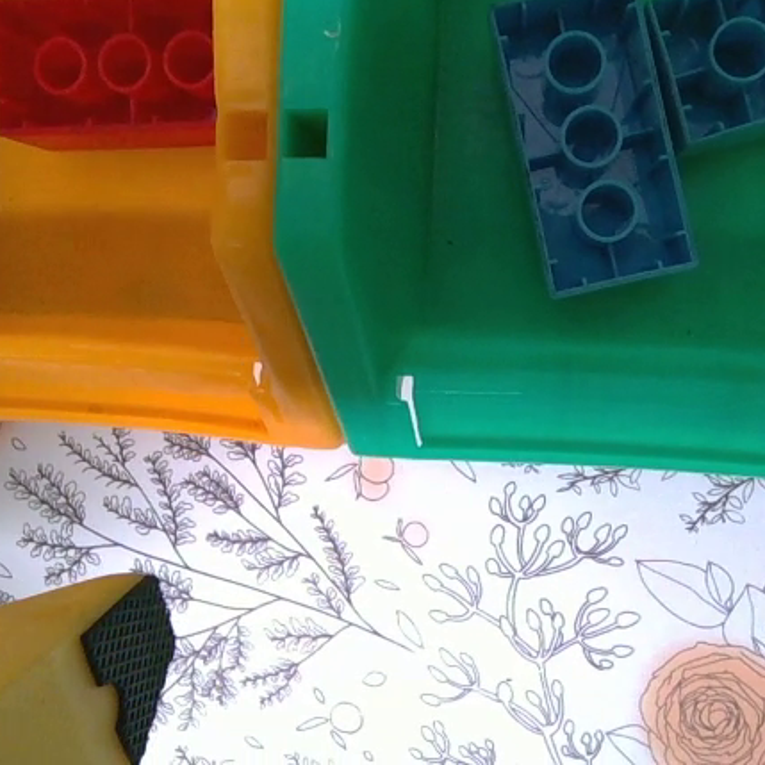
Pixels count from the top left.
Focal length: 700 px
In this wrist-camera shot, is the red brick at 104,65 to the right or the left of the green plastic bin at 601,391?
left
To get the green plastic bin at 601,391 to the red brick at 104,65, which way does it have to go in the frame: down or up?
up
